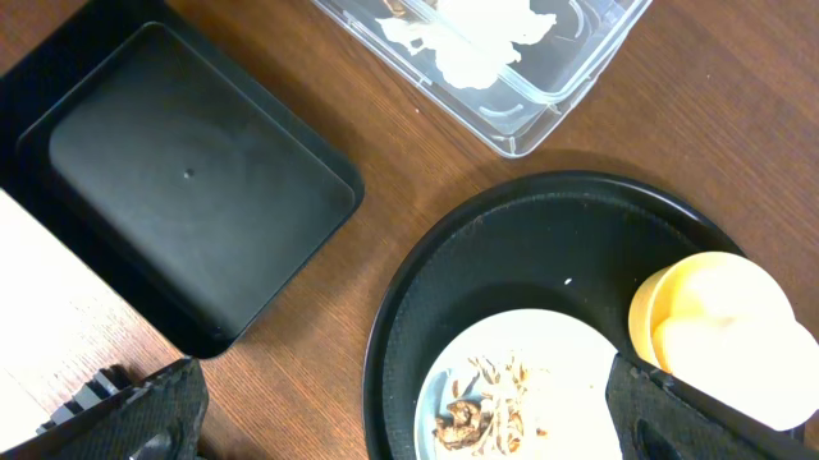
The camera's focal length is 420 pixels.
Say right or left: where are the gripper jaws relative to the round black tray seen at (556, 242) in the photo? Answer: left
In this photo, is the gripper on the left or the right side of the yellow bowl seen at (714, 285)? Answer: left
